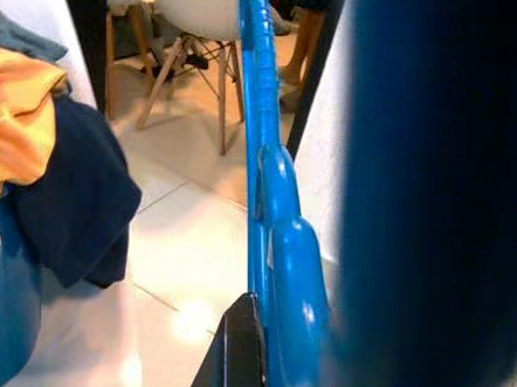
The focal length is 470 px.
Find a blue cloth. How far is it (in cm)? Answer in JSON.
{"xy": [75, 213], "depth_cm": 37.9}
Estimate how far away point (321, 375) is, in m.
0.066
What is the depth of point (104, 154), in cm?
38.6
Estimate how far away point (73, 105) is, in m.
0.381
